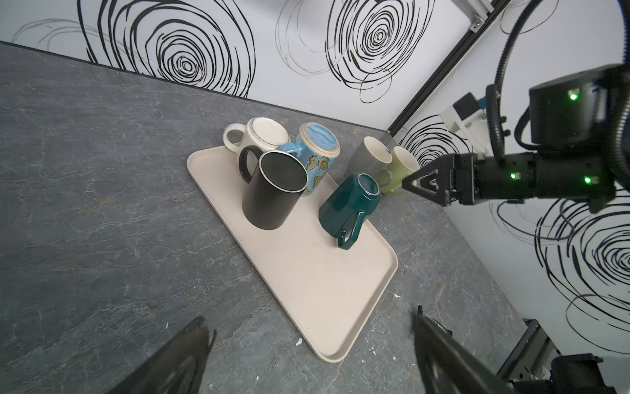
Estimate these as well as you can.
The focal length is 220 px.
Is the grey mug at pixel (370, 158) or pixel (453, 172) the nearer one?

Pixel (453, 172) sits closer.

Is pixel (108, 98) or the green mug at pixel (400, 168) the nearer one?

Pixel (108, 98) sits closer.

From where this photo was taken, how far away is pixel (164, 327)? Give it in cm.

Roughly 24.3 centimetres from the viewpoint.

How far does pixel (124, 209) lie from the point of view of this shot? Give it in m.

0.290 metres from the camera.

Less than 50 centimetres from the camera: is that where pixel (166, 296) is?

yes

